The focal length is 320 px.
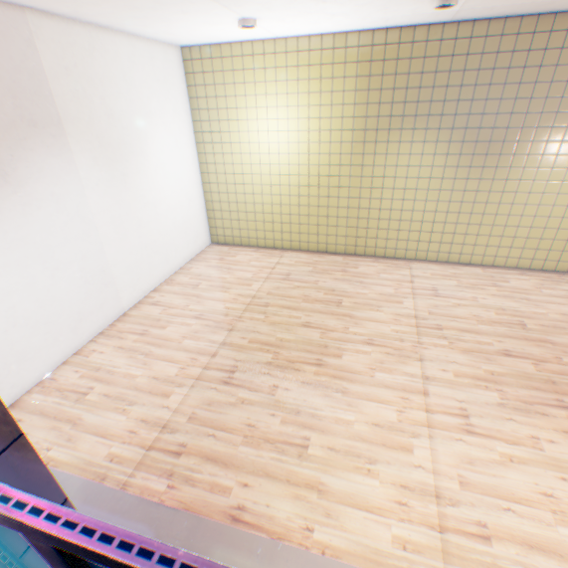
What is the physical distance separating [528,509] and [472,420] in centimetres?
95

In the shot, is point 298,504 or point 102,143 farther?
point 102,143

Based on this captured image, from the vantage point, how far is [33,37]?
13.0 feet

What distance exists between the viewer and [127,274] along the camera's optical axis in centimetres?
591

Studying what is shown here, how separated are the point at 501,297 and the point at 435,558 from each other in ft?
16.0

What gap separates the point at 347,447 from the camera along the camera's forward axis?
11.5 ft

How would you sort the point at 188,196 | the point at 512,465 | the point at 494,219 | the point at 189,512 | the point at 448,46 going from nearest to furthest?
the point at 189,512 < the point at 512,465 < the point at 448,46 < the point at 494,219 < the point at 188,196

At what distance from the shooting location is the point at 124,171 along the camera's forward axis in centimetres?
559

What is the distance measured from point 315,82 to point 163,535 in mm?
7365

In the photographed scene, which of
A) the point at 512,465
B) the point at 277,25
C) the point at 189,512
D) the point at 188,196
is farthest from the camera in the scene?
the point at 188,196

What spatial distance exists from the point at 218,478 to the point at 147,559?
2796mm

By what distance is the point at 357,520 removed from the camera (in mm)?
2878

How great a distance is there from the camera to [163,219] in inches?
265

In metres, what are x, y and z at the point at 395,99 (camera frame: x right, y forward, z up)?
(2.13, 6.12, 3.53)

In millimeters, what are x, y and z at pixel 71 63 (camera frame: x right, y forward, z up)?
(-2971, 4455, 3078)

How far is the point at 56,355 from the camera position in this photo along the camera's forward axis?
4.69 metres

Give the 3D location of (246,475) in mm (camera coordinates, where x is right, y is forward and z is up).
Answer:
(-391, 3262, -1974)

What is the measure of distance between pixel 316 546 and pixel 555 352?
438 centimetres

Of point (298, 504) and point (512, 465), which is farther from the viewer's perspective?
point (512, 465)

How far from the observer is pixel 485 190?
253 inches

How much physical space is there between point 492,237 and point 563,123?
2222 millimetres

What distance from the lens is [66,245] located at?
15.3ft

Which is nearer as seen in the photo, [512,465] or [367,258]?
[512,465]
